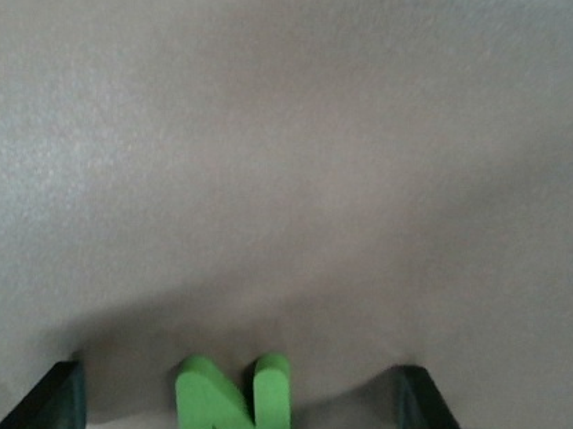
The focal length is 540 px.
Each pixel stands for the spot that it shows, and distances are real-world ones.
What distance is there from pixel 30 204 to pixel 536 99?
13.1 centimetres

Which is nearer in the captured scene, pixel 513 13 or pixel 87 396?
pixel 513 13

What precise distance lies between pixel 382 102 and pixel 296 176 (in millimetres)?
28

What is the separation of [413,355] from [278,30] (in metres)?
0.09

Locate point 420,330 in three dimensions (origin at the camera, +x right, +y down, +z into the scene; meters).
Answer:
(0.036, 0.031, 0.145)

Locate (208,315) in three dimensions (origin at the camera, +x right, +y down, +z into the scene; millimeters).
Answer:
(-21, 27, 144)

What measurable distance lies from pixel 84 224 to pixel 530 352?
0.12m

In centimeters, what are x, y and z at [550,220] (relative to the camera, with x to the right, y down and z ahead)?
(6.8, 0.2, 13.8)

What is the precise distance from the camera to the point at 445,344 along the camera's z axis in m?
0.15

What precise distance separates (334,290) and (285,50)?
0.207 ft

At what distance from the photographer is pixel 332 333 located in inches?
5.71

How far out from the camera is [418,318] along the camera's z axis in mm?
144

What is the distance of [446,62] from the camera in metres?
0.13

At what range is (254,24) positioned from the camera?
127mm

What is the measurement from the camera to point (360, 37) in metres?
0.13

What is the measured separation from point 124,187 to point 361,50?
0.07 m

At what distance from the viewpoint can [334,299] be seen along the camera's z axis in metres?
0.14

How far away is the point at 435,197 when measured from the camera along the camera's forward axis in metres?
0.14

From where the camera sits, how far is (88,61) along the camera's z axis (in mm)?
130
